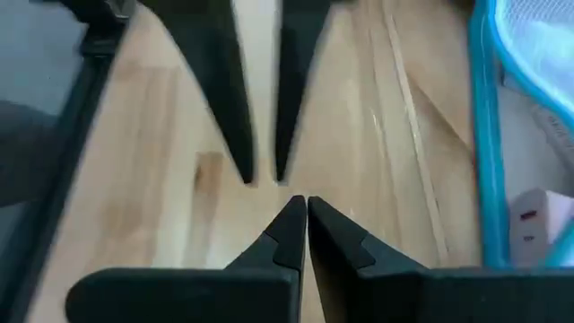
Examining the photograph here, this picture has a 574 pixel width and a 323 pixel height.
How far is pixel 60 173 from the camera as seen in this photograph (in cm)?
15.4

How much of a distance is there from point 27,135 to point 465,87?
0.29 meters

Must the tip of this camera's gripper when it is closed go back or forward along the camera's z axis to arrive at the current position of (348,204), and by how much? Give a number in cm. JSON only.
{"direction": "forward", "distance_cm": 5.6}

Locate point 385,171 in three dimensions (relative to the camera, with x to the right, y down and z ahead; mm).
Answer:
(60, 6, 176)

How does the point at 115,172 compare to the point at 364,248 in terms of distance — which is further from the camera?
the point at 115,172

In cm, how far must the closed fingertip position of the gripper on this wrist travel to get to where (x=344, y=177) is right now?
6.8

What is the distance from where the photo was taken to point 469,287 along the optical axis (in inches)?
1.34

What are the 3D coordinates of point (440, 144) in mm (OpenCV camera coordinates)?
(101, -11, 189)

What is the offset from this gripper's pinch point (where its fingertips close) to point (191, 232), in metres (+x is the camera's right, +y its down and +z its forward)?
(-0.059, 0.018, 0.040)

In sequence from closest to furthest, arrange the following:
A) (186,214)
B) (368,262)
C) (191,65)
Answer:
(368,262) < (191,65) < (186,214)

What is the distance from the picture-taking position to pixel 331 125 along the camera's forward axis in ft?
0.61

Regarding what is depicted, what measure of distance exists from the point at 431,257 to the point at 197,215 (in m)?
0.13

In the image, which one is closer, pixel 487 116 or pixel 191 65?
pixel 191 65

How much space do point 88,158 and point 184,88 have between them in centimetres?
6.9

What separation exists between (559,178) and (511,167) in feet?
0.10

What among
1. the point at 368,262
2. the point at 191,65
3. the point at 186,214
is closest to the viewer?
the point at 368,262

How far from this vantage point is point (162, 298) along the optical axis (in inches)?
1.34

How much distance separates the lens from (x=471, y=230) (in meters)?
0.17

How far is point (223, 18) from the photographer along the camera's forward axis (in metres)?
0.09

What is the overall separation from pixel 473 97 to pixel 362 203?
0.12 metres

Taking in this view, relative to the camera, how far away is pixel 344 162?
17.6 cm

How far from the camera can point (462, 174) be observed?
181 millimetres

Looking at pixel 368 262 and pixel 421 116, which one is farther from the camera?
pixel 421 116

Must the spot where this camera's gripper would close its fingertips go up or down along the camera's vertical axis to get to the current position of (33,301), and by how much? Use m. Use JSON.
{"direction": "down", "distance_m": 0.044}

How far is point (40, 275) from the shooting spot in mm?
133

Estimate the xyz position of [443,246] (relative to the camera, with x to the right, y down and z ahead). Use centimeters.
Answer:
(8.7, 4.6, 16.0)

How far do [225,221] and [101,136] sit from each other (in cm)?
8.8
